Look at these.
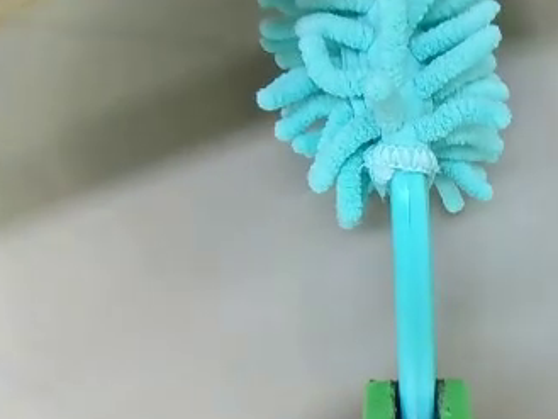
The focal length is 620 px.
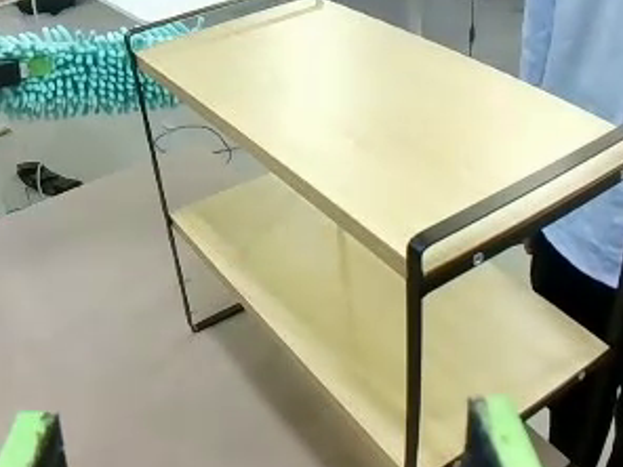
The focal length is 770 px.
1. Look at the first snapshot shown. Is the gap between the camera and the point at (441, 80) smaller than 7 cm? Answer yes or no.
No
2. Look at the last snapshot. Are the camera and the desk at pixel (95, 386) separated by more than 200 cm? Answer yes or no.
No
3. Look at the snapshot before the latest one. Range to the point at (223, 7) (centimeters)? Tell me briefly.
Estimated at 28.7 cm.
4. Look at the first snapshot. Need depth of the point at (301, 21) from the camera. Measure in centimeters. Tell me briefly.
Around 15.5 cm.
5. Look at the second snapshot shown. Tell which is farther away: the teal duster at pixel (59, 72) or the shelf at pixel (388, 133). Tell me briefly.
The more distant is the teal duster.
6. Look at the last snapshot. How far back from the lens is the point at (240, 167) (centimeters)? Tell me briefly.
It's 111.7 cm away.
